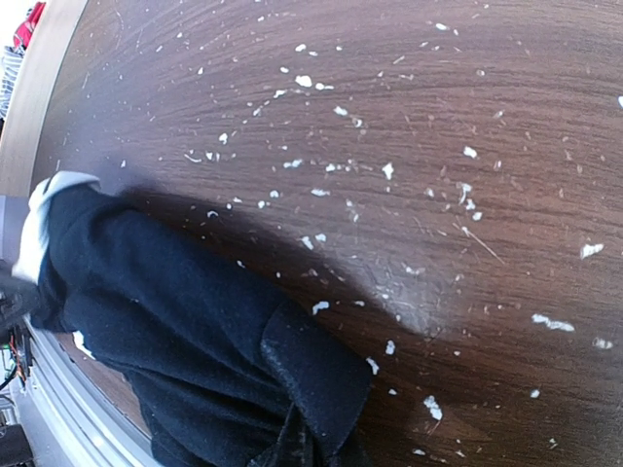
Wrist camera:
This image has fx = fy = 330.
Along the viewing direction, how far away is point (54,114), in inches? 10.2 in
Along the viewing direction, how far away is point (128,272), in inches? 4.5 in
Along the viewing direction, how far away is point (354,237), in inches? 3.8 in
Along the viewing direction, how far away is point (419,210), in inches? 3.5 in
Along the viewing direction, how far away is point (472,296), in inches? 3.1 in
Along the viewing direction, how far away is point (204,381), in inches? 3.8 in
